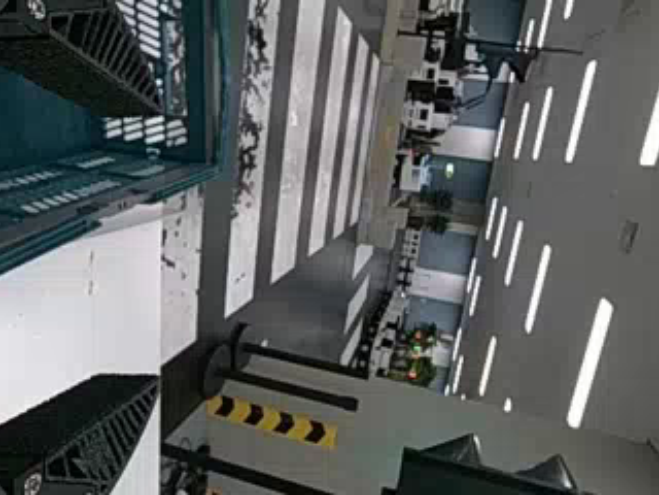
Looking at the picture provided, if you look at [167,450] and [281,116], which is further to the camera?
[281,116]

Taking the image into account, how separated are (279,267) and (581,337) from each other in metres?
3.023

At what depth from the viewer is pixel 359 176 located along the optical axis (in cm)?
605.6

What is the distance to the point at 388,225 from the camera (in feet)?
22.281

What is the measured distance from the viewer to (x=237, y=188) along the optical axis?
8.430 feet

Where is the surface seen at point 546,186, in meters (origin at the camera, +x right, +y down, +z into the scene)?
(3.380, -0.947, 6.909)

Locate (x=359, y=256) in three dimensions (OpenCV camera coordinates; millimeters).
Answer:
(486, 149, 7255)

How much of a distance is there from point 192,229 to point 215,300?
0.534 meters

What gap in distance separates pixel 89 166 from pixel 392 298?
41.403ft

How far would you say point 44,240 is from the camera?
271mm

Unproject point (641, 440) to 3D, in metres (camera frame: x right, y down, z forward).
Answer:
(2.056, 1.271, 2.917)

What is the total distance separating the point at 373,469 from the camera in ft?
8.149

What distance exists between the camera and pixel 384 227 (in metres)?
6.763

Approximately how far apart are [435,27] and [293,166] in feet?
19.484

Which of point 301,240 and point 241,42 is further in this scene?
point 301,240

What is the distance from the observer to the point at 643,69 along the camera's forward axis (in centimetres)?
401.7

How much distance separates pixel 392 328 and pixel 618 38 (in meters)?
7.323

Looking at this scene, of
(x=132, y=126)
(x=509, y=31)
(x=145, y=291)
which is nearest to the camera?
(x=132, y=126)

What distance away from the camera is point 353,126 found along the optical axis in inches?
201.60

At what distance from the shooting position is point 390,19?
589.4 centimetres

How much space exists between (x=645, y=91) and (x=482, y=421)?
3.248 meters

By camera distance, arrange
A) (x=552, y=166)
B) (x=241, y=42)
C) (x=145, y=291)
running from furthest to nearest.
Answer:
1. (x=552, y=166)
2. (x=241, y=42)
3. (x=145, y=291)

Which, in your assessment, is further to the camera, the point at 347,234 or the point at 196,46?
the point at 347,234
